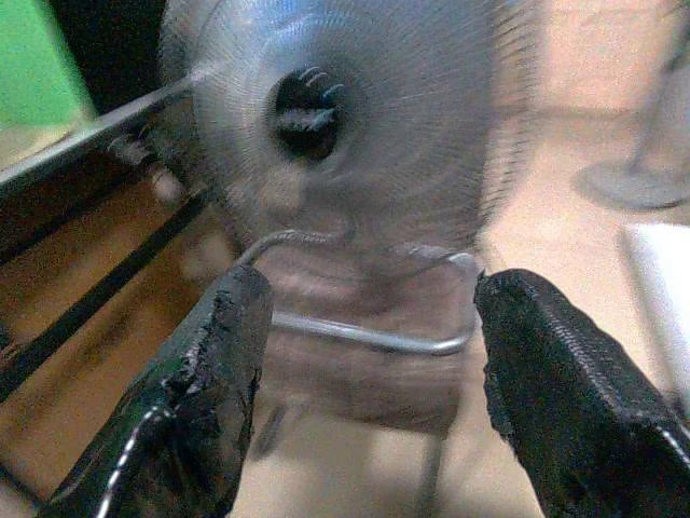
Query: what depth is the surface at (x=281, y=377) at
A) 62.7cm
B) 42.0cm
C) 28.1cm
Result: A
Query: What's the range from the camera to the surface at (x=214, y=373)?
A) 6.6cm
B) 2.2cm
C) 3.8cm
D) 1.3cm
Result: A
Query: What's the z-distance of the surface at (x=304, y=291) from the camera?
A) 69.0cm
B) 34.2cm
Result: A
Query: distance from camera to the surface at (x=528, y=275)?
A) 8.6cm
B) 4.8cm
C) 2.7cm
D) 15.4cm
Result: A
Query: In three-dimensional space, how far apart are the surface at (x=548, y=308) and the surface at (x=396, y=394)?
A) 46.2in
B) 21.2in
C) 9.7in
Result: B
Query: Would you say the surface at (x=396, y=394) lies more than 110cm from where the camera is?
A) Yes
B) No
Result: B
